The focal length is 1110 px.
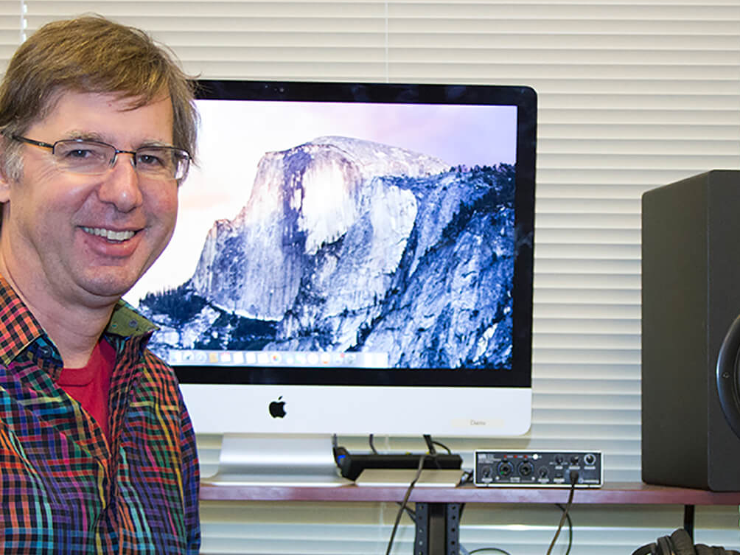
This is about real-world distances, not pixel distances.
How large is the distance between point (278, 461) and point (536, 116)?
677 mm

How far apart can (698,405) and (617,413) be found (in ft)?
1.73

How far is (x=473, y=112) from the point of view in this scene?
1.75 meters

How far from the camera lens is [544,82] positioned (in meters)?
2.15

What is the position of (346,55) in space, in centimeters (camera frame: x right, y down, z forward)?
(-4, -43, 215)

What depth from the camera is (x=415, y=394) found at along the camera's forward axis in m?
1.71

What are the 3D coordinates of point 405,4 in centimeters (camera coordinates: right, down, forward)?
(7, -53, 215)

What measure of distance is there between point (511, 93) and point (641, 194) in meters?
0.49

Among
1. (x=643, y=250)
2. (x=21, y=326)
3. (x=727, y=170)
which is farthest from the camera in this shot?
(x=643, y=250)

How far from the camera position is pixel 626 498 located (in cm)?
162

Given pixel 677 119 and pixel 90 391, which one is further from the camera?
pixel 677 119

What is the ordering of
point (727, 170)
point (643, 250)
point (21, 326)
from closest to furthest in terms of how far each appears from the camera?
point (21, 326)
point (727, 170)
point (643, 250)

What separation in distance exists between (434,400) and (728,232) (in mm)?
500

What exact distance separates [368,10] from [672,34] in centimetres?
59

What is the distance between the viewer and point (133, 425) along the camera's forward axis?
121 centimetres

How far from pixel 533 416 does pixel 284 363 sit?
627 mm

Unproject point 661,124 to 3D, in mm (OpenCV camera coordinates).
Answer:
(561, -295, 2140)

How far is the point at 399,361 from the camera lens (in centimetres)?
171

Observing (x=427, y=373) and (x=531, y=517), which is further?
(x=531, y=517)

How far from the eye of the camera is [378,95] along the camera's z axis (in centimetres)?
175

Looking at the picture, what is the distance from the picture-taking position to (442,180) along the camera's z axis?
5.73ft

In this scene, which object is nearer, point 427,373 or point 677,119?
point 427,373

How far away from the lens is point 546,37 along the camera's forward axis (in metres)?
2.15
